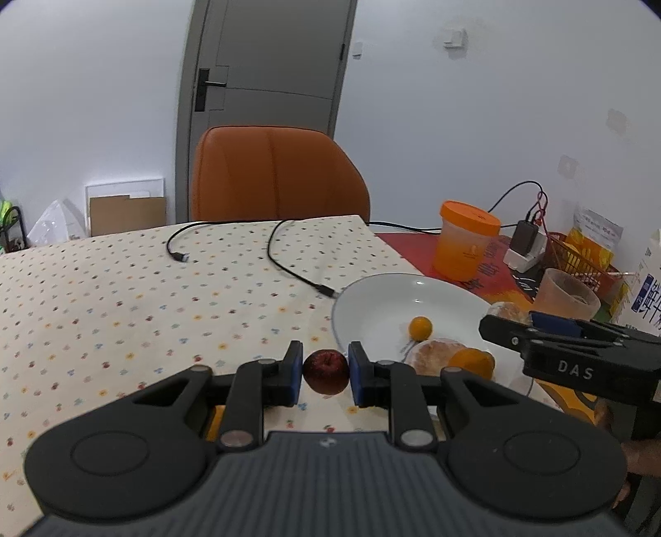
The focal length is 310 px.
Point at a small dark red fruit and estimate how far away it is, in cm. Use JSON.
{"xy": [326, 371], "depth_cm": 12.7}
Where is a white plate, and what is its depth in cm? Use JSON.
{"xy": [372, 298], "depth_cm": 31.6}
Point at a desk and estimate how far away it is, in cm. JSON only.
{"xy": [123, 298], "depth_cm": 28.0}
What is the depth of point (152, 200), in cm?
133.3
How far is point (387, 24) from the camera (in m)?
1.064
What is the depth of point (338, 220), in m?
0.559
